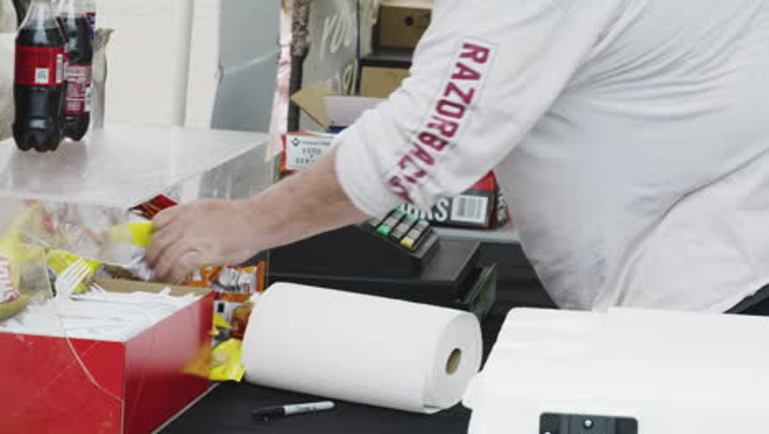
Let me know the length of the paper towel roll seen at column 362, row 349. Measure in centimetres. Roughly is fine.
30 cm

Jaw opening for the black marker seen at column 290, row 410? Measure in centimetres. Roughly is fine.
1 cm

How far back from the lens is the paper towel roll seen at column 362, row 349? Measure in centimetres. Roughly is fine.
231 cm

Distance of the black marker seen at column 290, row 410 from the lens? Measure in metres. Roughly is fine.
2.26 m

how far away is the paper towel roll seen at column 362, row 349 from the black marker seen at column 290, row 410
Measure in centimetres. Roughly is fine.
12 cm

